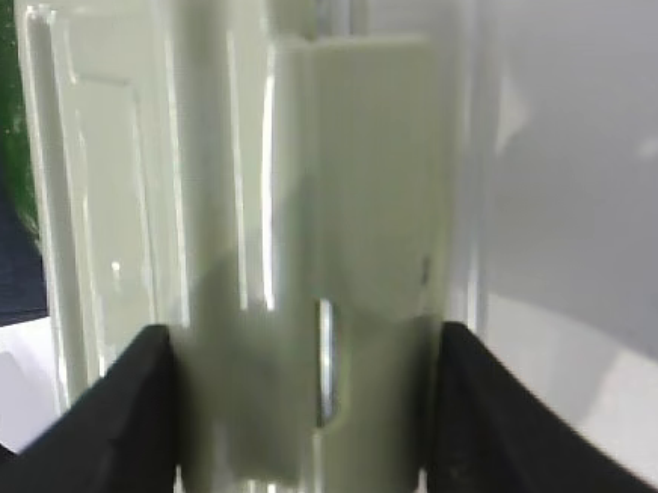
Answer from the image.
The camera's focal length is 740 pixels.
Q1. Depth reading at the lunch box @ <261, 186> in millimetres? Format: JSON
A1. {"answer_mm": 92}

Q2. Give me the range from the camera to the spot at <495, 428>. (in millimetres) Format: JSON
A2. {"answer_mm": 87}

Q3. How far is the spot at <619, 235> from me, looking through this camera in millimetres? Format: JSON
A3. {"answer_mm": 126}

